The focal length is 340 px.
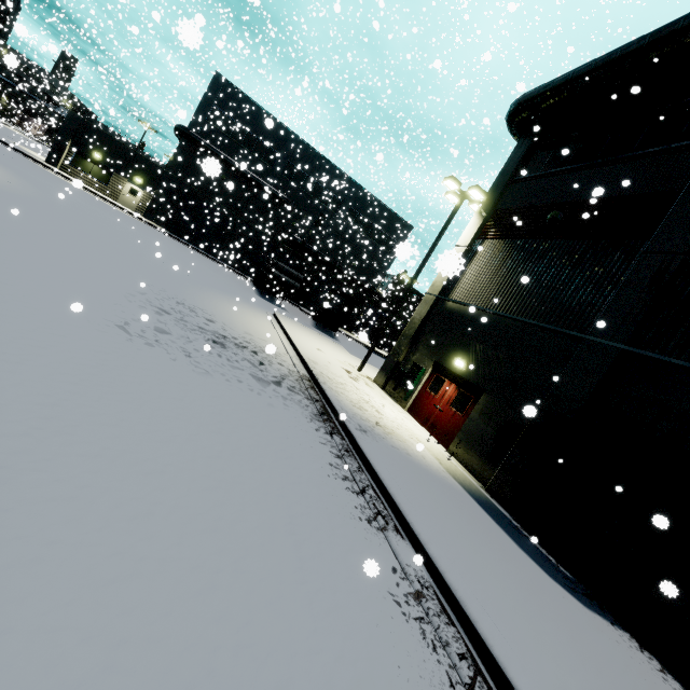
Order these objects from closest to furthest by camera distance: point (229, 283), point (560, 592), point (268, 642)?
point (268, 642), point (560, 592), point (229, 283)

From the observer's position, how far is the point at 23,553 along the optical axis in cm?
238

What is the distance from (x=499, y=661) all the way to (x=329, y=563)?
1.98 m

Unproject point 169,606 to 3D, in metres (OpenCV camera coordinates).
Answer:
(-1.32, 1.96, 2.59)

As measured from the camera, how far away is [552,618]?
5.00 m

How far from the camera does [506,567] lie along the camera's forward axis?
226 inches

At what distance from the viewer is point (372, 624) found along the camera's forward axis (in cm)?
347

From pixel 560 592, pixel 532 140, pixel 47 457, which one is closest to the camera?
pixel 47 457

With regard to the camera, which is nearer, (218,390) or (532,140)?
(218,390)

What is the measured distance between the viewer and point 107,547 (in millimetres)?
2740

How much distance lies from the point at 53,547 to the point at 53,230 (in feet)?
40.4

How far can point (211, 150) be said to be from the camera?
32281 mm

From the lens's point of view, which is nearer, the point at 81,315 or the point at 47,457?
the point at 47,457

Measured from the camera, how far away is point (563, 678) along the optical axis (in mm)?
3875

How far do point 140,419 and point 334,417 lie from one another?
4993 mm

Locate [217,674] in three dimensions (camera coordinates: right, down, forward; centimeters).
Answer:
(-87, 225, 235)

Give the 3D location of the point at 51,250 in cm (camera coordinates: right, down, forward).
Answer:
(-766, -246, 900)

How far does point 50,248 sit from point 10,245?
57.3 inches

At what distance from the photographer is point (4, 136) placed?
3173cm

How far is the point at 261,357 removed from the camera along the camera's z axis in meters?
10.6

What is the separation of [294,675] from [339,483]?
3.24 m

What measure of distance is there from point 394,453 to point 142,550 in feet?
19.7

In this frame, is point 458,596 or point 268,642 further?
point 458,596
